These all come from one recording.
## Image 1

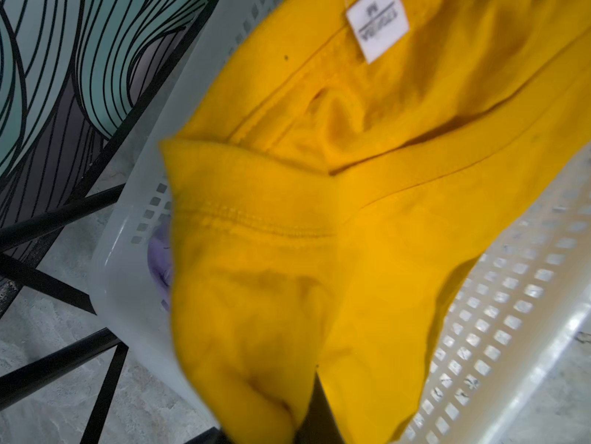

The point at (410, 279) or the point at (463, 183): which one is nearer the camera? point at (463, 183)
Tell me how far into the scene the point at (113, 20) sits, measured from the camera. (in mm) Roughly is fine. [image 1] 226
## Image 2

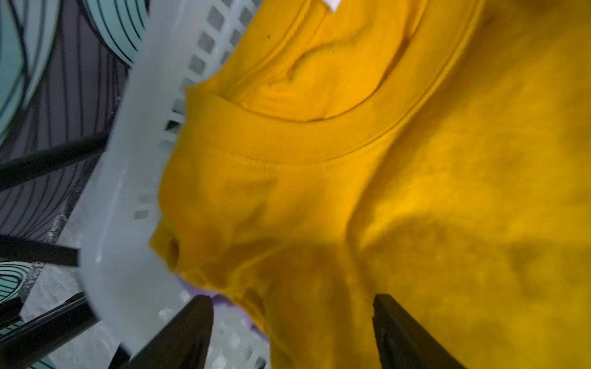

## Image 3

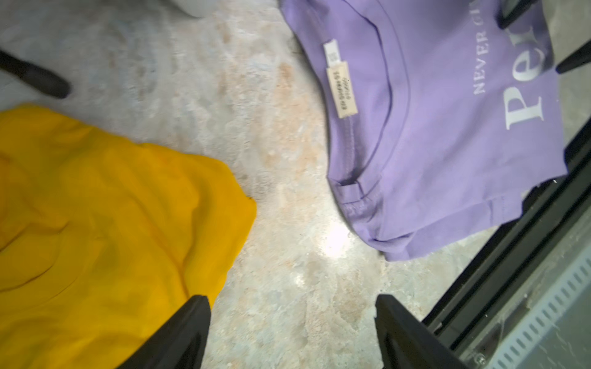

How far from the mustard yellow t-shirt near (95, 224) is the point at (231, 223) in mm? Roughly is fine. 105
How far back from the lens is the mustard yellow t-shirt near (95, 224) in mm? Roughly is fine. 163
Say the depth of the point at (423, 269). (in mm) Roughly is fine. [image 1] 144
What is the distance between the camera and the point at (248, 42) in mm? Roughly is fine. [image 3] 184
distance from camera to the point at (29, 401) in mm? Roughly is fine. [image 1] 286
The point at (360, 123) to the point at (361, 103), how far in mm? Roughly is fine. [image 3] 17
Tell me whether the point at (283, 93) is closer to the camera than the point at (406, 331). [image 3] No
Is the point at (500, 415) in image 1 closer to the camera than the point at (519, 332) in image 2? No
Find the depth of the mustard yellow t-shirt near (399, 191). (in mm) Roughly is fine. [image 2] 108
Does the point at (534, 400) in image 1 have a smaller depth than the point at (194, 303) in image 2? No
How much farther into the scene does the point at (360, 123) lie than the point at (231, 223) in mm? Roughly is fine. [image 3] 28
